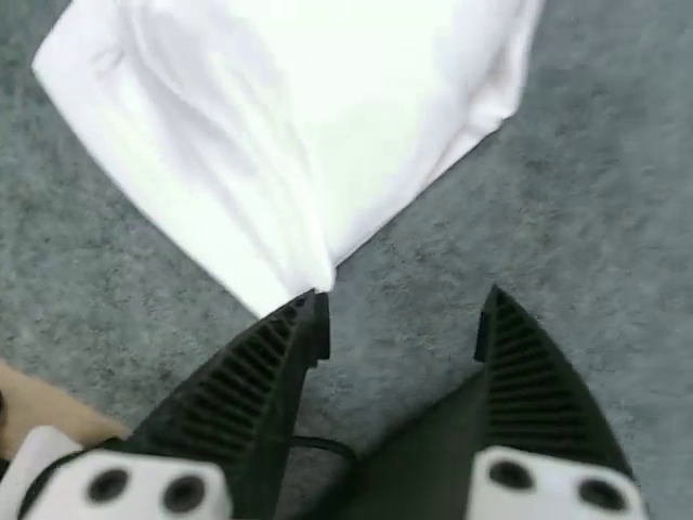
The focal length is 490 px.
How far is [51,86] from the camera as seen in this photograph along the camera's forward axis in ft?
0.48

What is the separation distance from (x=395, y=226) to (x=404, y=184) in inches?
0.68

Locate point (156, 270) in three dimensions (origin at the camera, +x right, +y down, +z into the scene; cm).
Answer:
(-6.3, 0.6, 16.9)

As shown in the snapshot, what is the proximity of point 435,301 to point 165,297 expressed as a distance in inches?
4.08

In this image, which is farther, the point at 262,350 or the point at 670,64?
the point at 670,64

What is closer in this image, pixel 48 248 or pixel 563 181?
pixel 48 248

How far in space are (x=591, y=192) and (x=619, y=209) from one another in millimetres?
17

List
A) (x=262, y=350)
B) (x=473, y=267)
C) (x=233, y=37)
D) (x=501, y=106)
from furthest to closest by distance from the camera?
(x=473, y=267) > (x=501, y=106) > (x=233, y=37) > (x=262, y=350)

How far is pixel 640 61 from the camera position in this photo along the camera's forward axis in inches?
7.51

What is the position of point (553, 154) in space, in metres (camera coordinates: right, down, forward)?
(0.083, -0.038, 0.193)

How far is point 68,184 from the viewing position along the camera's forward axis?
15.6 cm

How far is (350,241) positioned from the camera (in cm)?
17.9

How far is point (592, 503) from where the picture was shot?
6.8cm

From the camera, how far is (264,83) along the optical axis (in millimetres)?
159

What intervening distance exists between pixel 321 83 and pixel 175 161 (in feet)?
0.18

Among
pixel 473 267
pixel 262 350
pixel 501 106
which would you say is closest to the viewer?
pixel 262 350

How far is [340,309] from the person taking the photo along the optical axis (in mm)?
190

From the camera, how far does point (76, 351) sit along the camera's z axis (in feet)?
0.56

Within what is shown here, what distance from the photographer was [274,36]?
0.510 ft

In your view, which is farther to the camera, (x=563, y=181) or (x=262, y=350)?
(x=563, y=181)

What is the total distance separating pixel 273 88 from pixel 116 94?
48mm

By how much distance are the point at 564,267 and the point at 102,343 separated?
184mm

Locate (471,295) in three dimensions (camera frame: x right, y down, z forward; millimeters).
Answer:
(54, 17, 203)
